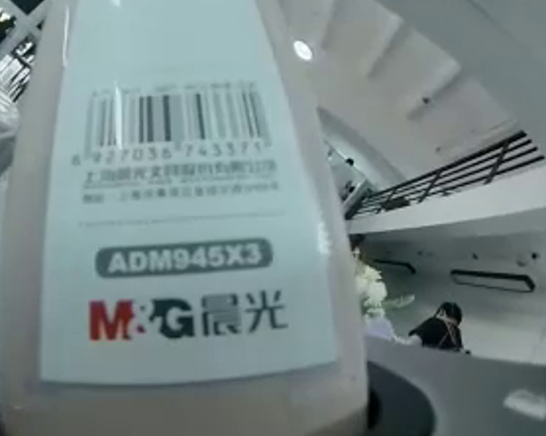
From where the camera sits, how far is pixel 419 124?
776.1cm

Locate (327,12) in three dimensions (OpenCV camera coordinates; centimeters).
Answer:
(159.4, -483.5, 648.9)

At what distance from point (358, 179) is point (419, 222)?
16.501 feet

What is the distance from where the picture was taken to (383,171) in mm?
7900

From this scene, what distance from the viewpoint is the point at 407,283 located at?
17.159 ft

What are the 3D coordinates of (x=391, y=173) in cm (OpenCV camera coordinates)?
(303.7, -106.0, 774.9)

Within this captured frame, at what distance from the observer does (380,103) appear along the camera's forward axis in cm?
762.3

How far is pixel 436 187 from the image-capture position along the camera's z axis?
4.536m

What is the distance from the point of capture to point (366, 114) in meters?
7.586

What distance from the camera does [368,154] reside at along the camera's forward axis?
7.834 meters

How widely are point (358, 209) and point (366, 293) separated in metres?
6.847

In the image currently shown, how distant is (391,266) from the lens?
17.782 ft

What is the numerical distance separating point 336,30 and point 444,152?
4.099 m

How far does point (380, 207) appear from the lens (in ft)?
19.769

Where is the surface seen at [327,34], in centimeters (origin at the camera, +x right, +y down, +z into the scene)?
(164.8, -464.9, 716.1)
